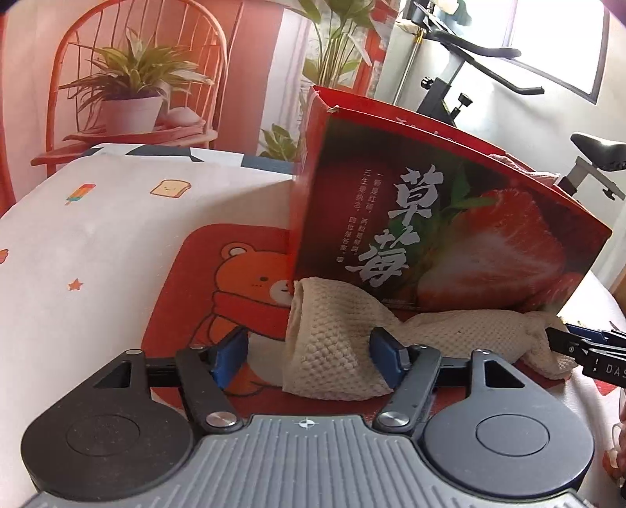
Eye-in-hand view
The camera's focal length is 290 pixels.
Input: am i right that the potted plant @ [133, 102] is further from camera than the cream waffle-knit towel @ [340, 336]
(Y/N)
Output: Y.
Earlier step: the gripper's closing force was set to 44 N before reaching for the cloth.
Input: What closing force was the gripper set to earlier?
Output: 44 N
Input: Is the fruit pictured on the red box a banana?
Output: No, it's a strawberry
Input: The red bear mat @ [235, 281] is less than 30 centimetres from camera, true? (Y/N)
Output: Y.
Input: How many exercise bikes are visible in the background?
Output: There is one exercise bike.
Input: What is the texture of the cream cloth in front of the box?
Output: A bumpy waffle weave
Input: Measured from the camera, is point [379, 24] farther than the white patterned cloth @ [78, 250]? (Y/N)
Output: Y.
